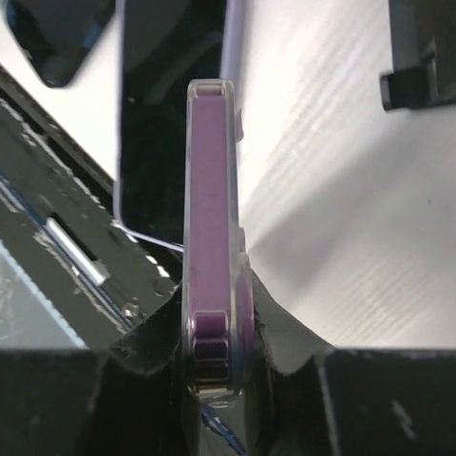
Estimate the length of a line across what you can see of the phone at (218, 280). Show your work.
Real size ≈ 6.9 cm
Opposite edges: (218, 79), (218, 395)
Apparent size = 395 − 79 = 316 px
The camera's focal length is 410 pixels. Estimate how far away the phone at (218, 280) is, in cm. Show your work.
Depth = focal length × real size / apparent size = 410 × 6.9 / 316 = 9.0 cm
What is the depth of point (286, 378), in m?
0.04
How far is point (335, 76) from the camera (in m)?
0.19
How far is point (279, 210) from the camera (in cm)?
22.0
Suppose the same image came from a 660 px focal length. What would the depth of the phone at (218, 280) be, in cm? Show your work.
Depth = focal length × real size / apparent size = 660 × 6.9 / 316 = 14.4 cm
